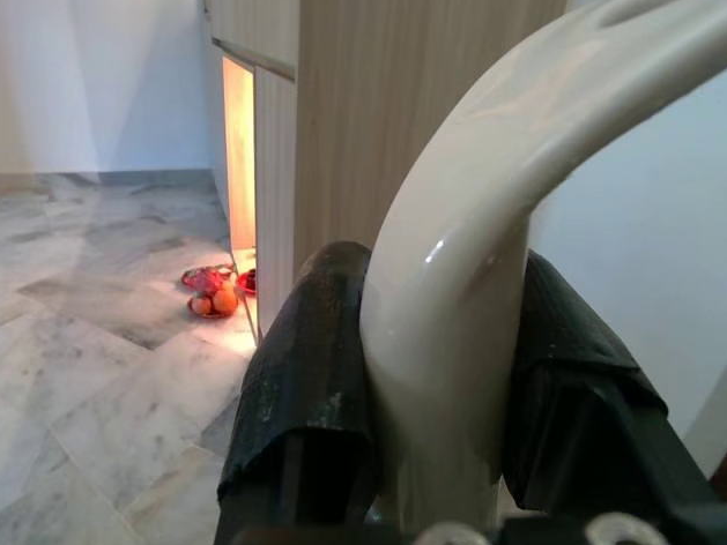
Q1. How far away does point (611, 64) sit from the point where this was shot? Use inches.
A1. Approx. 2.7 in.

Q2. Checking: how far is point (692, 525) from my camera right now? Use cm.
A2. Approx. 6.9 cm.

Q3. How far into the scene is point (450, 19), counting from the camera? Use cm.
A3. Approx. 75.2 cm.

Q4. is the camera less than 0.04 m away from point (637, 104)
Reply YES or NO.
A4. NO.

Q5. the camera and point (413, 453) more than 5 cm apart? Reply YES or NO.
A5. YES.

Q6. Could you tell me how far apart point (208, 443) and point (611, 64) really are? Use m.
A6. Approx. 1.105 m.

